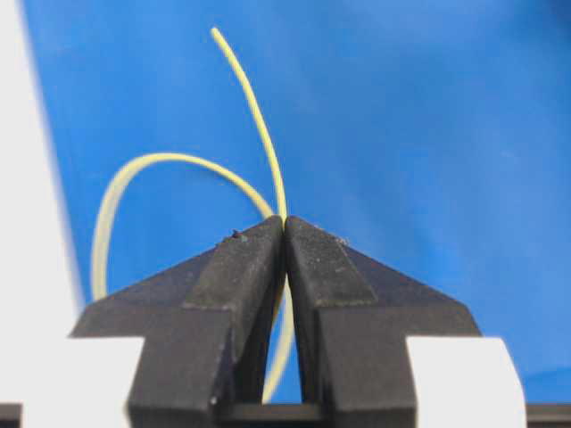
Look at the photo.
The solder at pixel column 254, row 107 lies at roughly 28.0 cm from the camera.
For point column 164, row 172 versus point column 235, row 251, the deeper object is point column 164, row 172.
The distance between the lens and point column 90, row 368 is 6.7 cm.
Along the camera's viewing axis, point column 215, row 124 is 27.8 cm out.
